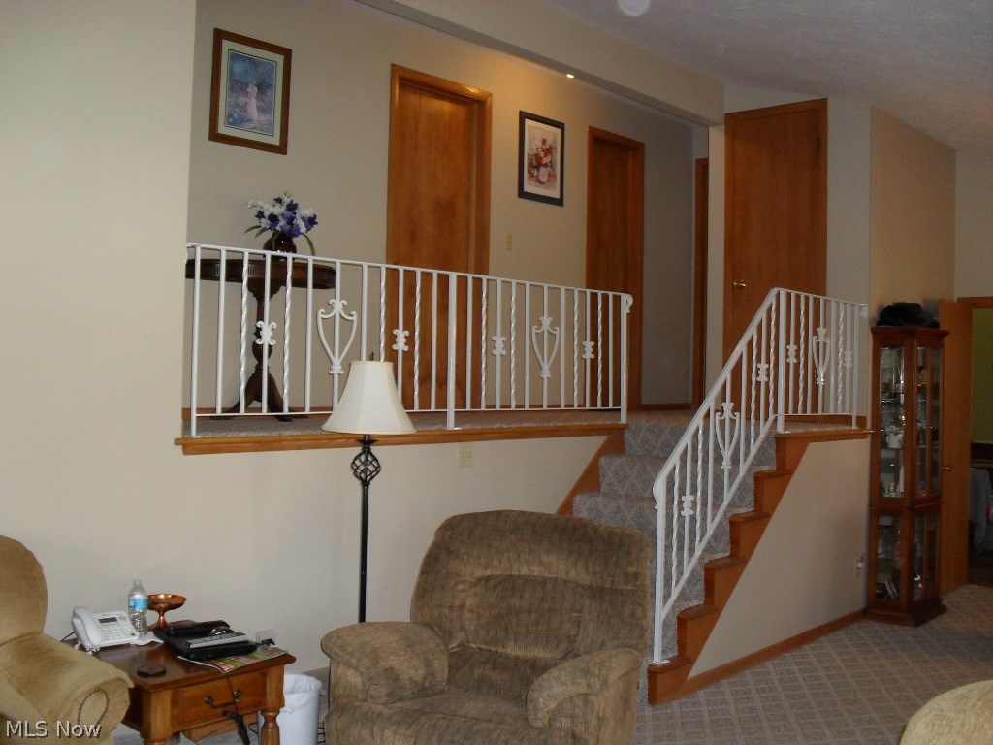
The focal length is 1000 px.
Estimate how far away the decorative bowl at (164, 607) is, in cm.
364.0
